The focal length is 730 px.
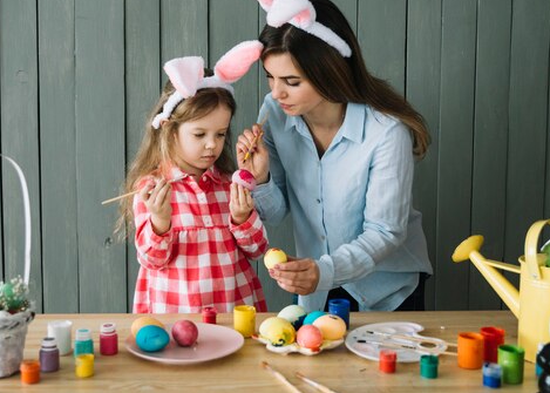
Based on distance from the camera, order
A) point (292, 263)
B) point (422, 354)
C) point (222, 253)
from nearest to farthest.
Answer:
point (422, 354) < point (292, 263) < point (222, 253)

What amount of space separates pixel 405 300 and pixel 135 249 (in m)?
0.98

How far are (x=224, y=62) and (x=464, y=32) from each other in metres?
1.00

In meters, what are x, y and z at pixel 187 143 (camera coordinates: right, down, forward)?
(-0.25, -0.15, 2.07)

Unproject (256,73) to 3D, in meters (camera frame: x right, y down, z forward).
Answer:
(-0.07, -0.43, 2.55)

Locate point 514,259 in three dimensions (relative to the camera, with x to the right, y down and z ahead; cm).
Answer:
(89, 24, 273)

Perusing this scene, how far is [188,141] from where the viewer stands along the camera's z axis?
2.06 m

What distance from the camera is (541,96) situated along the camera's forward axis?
264cm

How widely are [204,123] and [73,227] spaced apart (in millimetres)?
816

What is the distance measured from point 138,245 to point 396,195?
750mm

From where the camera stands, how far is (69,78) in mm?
2505

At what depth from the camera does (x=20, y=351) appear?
141cm

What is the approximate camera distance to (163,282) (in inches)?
82.4

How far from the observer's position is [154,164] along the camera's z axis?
221cm

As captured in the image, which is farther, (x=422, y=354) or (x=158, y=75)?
(x=158, y=75)

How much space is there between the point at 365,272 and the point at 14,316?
38.6 inches

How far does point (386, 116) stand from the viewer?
2147 millimetres

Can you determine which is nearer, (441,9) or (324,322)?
(324,322)

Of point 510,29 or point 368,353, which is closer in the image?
point 368,353

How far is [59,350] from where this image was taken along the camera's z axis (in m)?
1.49

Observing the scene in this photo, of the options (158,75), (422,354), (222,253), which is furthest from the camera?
(158,75)

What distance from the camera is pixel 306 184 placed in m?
2.26

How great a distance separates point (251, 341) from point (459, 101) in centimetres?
140
